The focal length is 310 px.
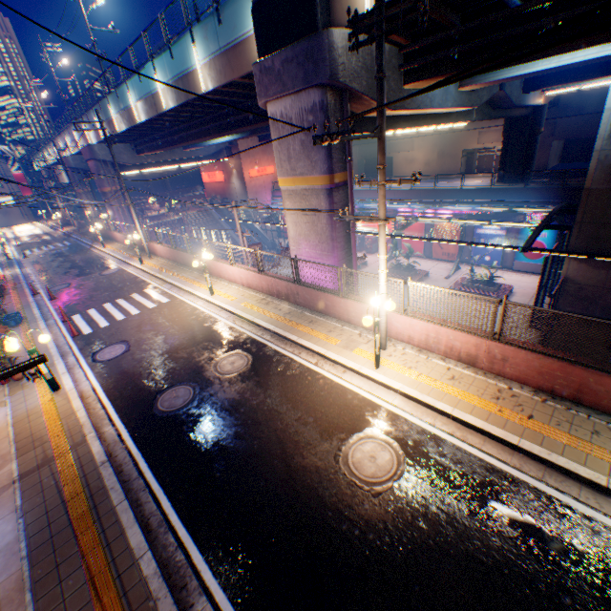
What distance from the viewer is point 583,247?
47.5ft

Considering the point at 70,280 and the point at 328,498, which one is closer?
the point at 328,498

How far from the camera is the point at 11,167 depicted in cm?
6091

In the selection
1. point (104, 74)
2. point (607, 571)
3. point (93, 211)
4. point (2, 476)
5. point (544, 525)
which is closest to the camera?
point (607, 571)

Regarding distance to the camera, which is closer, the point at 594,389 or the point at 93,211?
the point at 594,389

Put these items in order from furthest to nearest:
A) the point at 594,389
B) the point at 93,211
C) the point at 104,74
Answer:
the point at 93,211, the point at 104,74, the point at 594,389

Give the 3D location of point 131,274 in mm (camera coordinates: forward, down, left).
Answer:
(21703, -2204, 12378)

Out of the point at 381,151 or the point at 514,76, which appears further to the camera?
the point at 514,76

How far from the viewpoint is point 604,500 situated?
5.48 m

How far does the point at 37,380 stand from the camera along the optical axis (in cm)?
1081

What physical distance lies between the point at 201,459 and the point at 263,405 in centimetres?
205

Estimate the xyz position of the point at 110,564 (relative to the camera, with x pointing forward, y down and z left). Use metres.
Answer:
(5.38, 4.56, 3.43)

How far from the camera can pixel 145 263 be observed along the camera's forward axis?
22.9 metres

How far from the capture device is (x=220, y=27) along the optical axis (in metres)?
13.3

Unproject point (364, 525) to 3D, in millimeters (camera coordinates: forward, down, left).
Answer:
(5617, 4046, -1080)

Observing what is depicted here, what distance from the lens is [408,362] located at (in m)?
9.21

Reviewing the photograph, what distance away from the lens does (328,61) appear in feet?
31.9

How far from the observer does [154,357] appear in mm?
11602

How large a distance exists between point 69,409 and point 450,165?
53429 mm

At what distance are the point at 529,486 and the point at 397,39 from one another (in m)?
14.0

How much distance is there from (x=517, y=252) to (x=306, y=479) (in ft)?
94.2

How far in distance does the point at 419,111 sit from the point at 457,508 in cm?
1534

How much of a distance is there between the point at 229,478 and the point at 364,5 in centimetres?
1336
